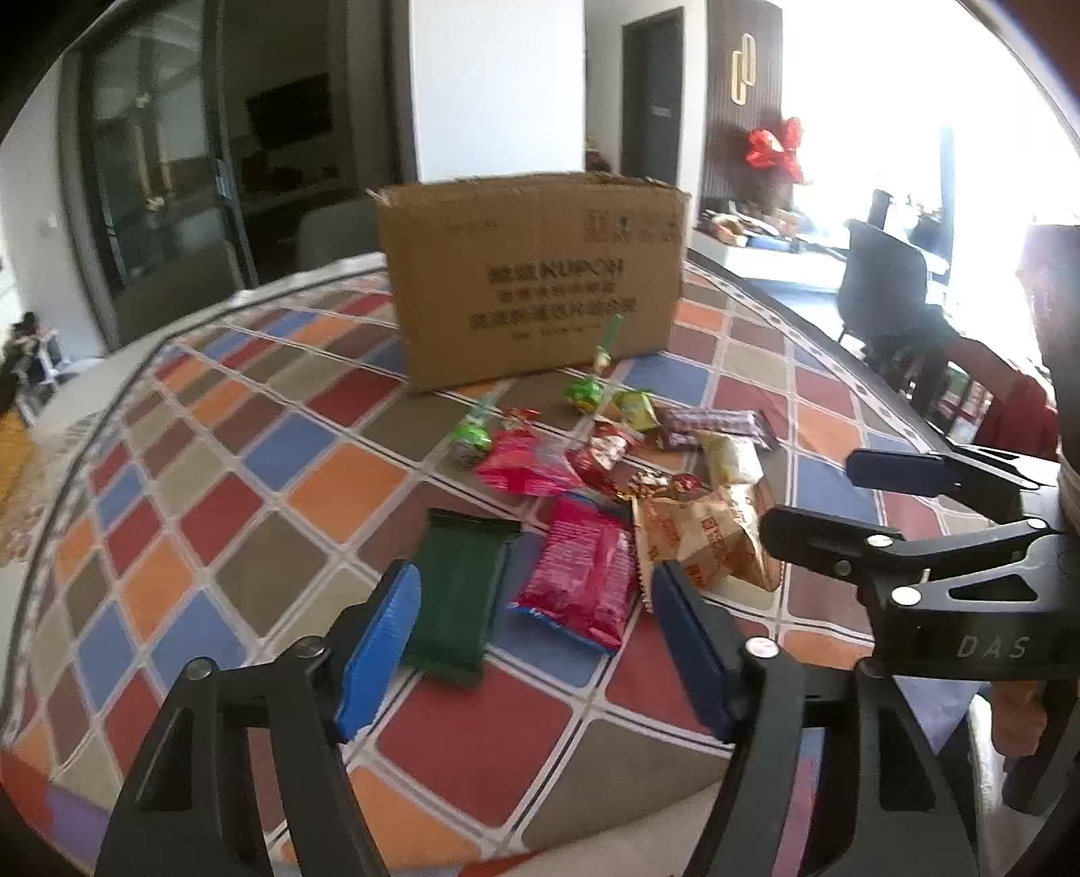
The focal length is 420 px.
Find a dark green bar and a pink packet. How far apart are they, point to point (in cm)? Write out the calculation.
Dark green bar: at (459, 593), depth ~ 19.0 cm
Pink packet: at (580, 574), depth ~ 18.9 cm
Gap across the image ~ 5.9 cm
Depth gap = 19.0 - 18.9 = 0.1 cm
Straight-line distance = sqrt(gap across the image**2 + depth gap**2) = sqrt(5.9**2 + 0.1**2) = 5.9 cm
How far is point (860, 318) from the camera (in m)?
1.078
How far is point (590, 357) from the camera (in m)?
0.340
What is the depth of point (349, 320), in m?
0.444
